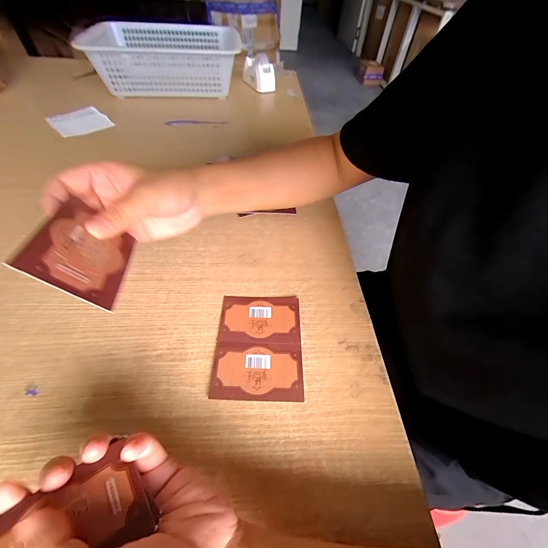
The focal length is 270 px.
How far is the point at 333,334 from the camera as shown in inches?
10.96

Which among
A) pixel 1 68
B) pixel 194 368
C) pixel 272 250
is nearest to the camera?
pixel 194 368

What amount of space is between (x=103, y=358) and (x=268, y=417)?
0.16m

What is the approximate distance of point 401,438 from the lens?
0.726ft

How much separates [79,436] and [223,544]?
0.476ft

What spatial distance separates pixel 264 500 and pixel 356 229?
4.807 ft

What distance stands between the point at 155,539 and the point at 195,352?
13.8 cm

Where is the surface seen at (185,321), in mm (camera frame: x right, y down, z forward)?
(-92, 49, 278)

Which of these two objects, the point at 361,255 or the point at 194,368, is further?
the point at 361,255

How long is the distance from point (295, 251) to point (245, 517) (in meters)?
0.26

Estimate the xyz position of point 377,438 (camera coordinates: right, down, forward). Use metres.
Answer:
(0.086, 0.136, 0.220)

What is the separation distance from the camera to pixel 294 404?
232 mm

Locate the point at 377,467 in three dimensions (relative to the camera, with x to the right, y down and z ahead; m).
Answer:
(0.080, 0.151, 0.207)

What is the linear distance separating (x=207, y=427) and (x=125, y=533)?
8.5 cm

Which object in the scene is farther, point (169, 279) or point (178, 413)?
point (169, 279)

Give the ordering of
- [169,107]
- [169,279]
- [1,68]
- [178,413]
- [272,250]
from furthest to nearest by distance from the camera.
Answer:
1. [1,68]
2. [169,107]
3. [272,250]
4. [169,279]
5. [178,413]

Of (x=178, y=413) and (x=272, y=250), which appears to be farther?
(x=272, y=250)

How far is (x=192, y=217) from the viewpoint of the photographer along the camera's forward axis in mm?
253

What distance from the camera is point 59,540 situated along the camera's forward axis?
0.12 metres

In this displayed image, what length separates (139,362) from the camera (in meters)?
0.25

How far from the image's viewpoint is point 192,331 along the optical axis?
27.0 centimetres

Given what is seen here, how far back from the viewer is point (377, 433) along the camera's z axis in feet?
0.73

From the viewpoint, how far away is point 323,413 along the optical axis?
0.754 ft
